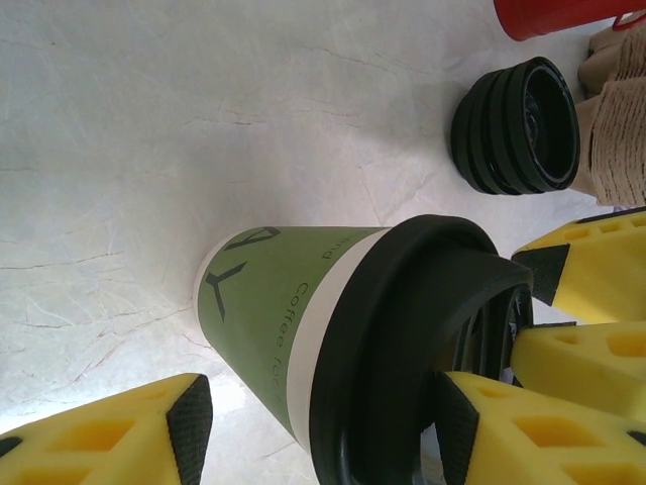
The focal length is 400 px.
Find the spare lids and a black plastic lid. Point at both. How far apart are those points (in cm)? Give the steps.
Spare lids: pixel (515, 125), depth: about 24.4 cm
Black plastic lid: pixel (404, 334), depth: about 8.7 cm
Offset in the image plane: about 13.9 cm
Depth offset = 24.4 - 8.7 = 15.7 cm
Distance = sqrt(offset in the image plane^2 + depth offset^2) = sqrt(13.9^2 + 15.7^2) = 21.0 cm
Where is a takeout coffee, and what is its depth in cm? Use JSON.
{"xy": [274, 304], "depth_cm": 11.9}
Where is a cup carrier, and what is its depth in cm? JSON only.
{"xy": [616, 132], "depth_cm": 33.6}
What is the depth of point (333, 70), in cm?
21.6
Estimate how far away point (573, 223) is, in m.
0.17
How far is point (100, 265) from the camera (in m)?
0.16
